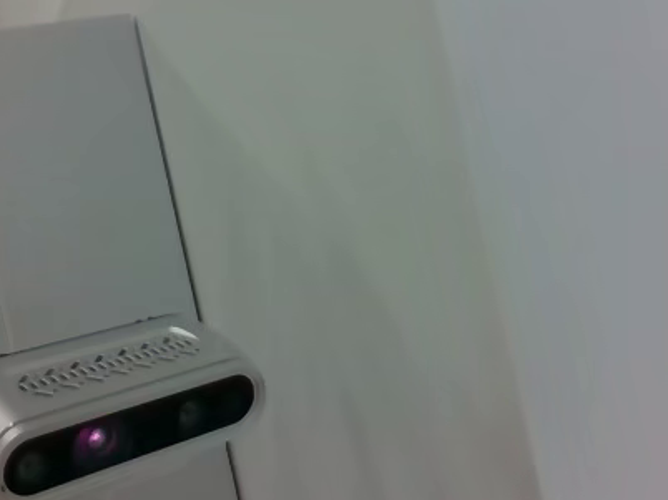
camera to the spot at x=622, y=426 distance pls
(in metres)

0.635

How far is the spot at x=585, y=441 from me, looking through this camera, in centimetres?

67.1

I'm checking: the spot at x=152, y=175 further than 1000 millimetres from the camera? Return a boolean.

true

